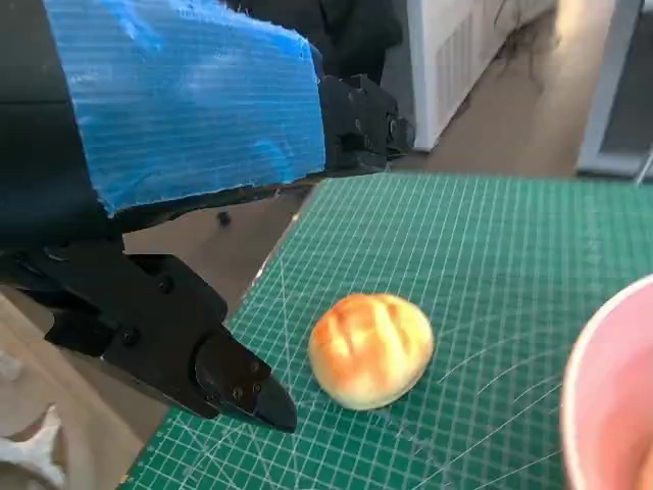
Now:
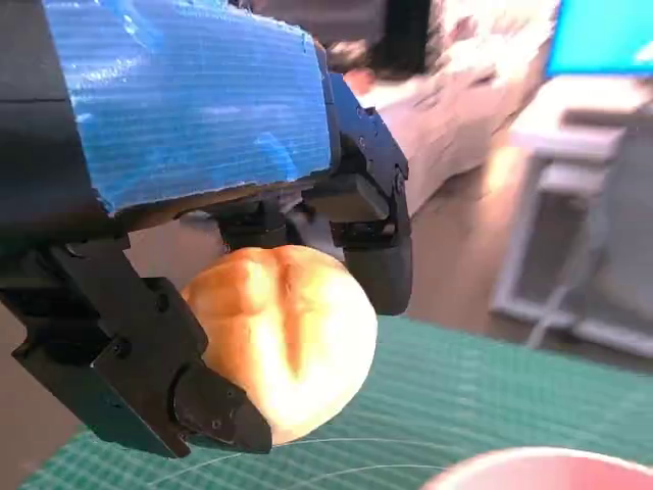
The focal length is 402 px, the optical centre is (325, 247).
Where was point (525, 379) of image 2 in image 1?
[652, 214]
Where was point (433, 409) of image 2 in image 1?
[552, 257]
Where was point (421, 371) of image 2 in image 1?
[533, 224]
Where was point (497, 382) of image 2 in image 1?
[619, 222]
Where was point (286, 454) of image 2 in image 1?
hidden
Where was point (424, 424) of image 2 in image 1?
[546, 270]
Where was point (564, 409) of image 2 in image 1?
out of view
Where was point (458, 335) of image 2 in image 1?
[567, 184]
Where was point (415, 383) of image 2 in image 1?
[529, 236]
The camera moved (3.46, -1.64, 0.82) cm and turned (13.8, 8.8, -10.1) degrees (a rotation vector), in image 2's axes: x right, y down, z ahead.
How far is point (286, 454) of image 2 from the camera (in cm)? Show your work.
In image 1: hidden, so can't triangulate
Depth ≈ 27.5 cm
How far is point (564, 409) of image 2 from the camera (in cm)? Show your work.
In image 1: out of view, so can't triangulate
Depth ≈ 31.1 cm
